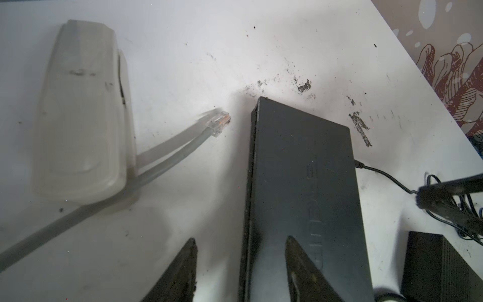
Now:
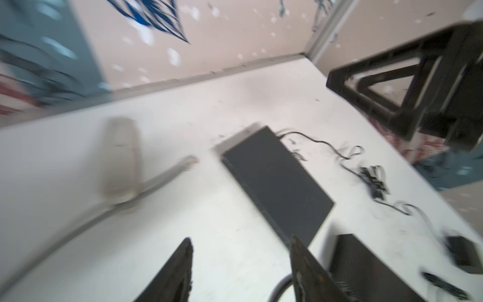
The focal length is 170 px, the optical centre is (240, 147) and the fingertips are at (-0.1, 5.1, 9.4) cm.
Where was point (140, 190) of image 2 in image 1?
[133, 171]
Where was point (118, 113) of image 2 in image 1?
[87, 16]
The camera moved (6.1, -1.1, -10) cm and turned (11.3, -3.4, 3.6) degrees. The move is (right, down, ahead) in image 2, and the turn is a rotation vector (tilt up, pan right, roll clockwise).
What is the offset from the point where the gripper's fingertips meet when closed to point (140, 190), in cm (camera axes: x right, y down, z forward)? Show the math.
Same point in image 1: (133, 171)
Lens distortion: small
Corrected for the turn = (133, 171) rotated by (-11.3, 3.4, -3.6) degrees = (144, 212)
Parallax in y = 212 - 190 = 22 px
Pixels from centre = 212 - 147 = 65 px
Depth = (focal length * move down - pixels from centre * move ahead) / parallax = (170 * (-1.1) - 65 * (-10)) / 22 = (-187 - (-650)) / 22 = 463 / 22 = 21.0 cm
Right of the camera ≈ -12.4 cm
Down from the camera ≈ 5.0 cm
Offset = (right, down, depth) - fingertips = (-12.4, 5.0, 21.0) - (-0.1, 5.1, 9.4) = (-12.3, -0.1, 11.6) cm
If I closed now, would that point be between the fingertips? no
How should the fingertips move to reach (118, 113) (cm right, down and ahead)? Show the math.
Same point in image 1: (87, 16)
Lens distortion: small
Corrected for the turn = (87, 16) rotated by (-11.3, 3.4, -3.6) degrees = (114, 75)
Parallax in y = 75 - 113 = -38 px
Pixels from centre = 75 - 147 = -72 px
Depth = (focal length * move down - pixels from centre * move ahead) / parallax = (170 * (-1.1) - (-72) * (-10)) / (-38) = (-187 - 720) / (-38) = -907 / (-38) = 23.9 cm
Right of the camera ≈ -17.2 cm
Down from the camera ≈ -4.5 cm
Offset = (right, down, depth) - fingertips = (-17.2, -4.5, 23.9) - (-0.1, 5.1, 9.4) = (-17.1, -9.6, 14.5) cm
If I closed now, would that point be between the fingertips? no
